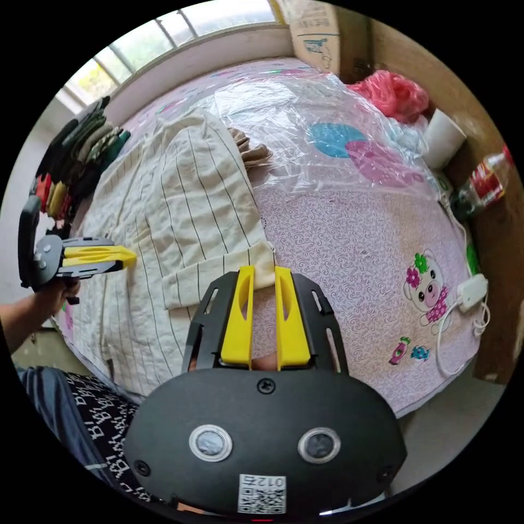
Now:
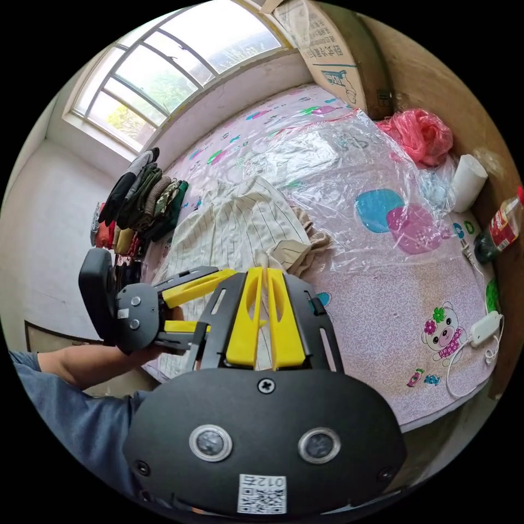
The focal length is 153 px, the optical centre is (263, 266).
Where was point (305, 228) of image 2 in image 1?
[238, 144]
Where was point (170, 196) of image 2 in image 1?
[105, 142]
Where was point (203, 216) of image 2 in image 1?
[129, 154]
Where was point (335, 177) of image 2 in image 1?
[287, 110]
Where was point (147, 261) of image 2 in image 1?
[75, 222]
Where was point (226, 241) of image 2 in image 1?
[145, 175]
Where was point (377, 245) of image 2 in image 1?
[333, 167]
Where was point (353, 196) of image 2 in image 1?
[306, 124]
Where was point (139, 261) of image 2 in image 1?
[68, 224]
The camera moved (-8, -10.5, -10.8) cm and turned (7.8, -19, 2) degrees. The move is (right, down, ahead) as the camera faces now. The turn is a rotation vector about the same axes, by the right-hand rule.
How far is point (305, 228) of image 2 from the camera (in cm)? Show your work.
Same point in image 1: (238, 144)
Lens distortion: too large to triangulate
Depth by eye ≈ 38.8 cm
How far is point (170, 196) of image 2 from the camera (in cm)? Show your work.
Same point in image 1: (105, 142)
Lens distortion: too large to triangulate
Depth by eye ≈ 74.2 cm
